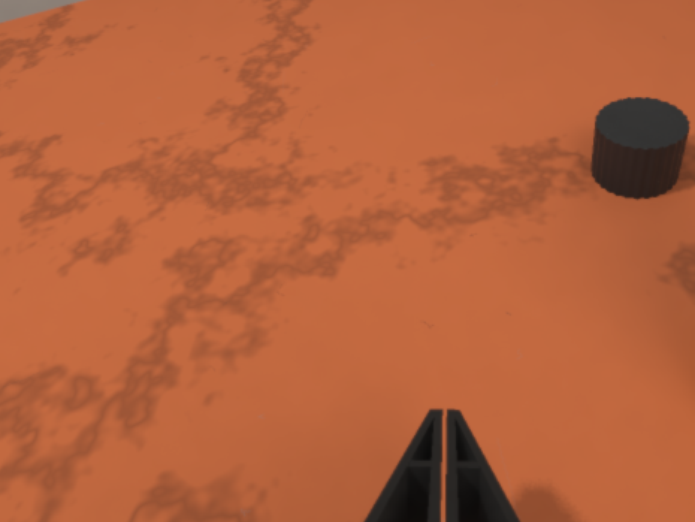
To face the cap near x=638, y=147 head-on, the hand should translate 6.3 centimeters to the right and 5.1 centimeters up.
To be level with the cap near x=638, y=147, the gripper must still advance 8.7 centimeters.
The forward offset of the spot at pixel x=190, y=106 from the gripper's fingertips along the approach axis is 18.3 centimeters.
